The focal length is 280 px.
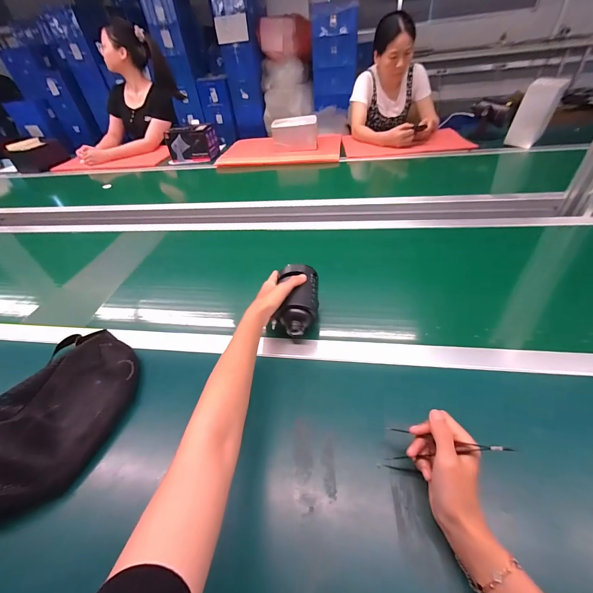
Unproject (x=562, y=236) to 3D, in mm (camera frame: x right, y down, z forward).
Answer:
(736, -165, 784)

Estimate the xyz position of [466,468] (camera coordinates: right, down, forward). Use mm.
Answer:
(170, 172, 283)

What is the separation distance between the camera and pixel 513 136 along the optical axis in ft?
3.729

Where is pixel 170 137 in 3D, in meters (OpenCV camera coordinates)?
(-0.585, -0.737, 1.314)

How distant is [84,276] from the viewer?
74.6 cm

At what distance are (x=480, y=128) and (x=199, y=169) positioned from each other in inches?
50.49

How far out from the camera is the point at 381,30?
120.5 cm

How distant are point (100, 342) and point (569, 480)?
27.63 inches

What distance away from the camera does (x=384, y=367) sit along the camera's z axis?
1.575ft

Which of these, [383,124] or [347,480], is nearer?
[347,480]

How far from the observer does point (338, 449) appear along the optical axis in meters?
0.371

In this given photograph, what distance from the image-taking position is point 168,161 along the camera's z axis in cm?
138.1

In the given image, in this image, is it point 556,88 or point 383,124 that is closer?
point 556,88

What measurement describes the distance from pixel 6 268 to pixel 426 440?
1.740 metres

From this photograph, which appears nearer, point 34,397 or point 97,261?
point 34,397

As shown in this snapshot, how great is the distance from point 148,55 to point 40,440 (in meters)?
1.784

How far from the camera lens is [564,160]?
3.771 feet

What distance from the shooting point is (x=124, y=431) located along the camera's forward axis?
413 millimetres

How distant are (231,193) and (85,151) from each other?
2.417 ft

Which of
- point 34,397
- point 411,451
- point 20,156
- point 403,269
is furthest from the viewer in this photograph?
point 20,156

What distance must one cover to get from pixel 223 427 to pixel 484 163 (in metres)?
1.501

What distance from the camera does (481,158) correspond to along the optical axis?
1249mm

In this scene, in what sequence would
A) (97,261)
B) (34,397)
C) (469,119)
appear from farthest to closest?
(469,119), (97,261), (34,397)
